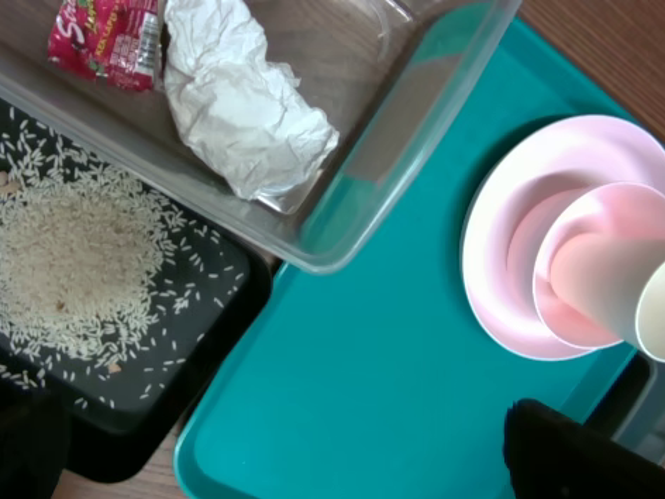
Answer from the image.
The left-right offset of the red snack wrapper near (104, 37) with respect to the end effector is 10.4 centimetres left.
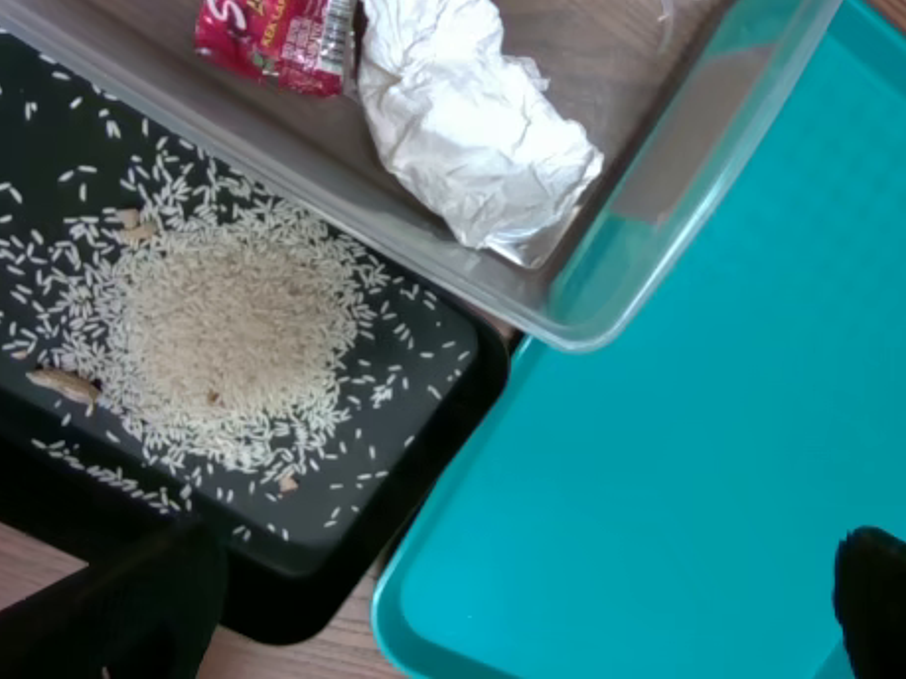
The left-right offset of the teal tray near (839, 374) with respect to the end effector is 17.4 centimetres right.
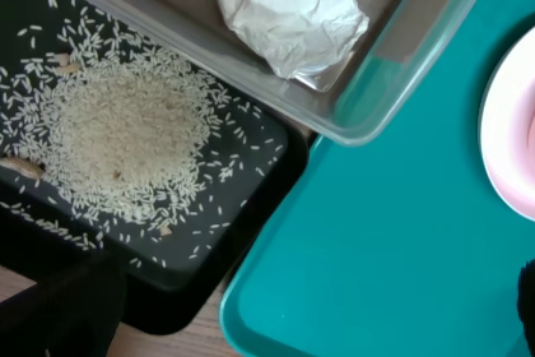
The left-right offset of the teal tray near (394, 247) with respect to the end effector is 6.1 centimetres right.
